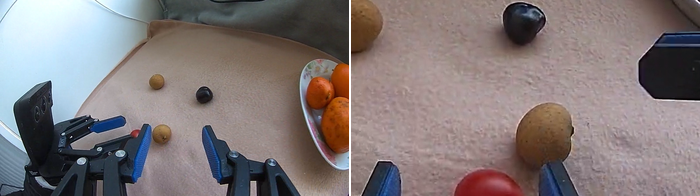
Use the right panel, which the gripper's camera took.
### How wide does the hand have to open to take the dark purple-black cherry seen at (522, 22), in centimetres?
2.4 centimetres

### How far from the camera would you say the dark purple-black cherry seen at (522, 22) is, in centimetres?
21.3 centimetres

